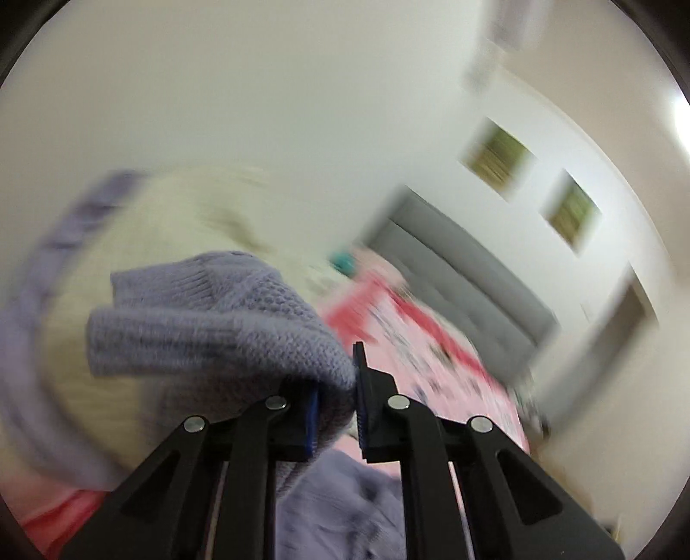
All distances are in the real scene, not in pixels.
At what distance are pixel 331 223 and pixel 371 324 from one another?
0.45m

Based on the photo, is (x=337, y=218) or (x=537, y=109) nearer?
(x=337, y=218)

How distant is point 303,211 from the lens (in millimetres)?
836

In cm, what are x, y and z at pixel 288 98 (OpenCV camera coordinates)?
(-10.4, -37.1, 41.3)

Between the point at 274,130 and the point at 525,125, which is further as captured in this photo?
the point at 525,125

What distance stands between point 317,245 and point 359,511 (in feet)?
3.37

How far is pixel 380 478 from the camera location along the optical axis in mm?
344

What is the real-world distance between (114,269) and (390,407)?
301 millimetres

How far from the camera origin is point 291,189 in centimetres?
68.6

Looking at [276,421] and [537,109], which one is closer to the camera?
[276,421]

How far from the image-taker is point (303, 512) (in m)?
0.22

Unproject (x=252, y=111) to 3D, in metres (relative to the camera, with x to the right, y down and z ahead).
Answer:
(-0.157, -0.315, 0.377)

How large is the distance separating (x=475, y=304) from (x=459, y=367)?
63.0cm

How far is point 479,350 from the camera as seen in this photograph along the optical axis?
164.8 cm

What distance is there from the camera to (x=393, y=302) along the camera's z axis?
1398 mm

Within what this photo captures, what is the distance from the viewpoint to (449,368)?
1.14m

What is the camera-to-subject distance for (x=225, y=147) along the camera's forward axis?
1.282ft
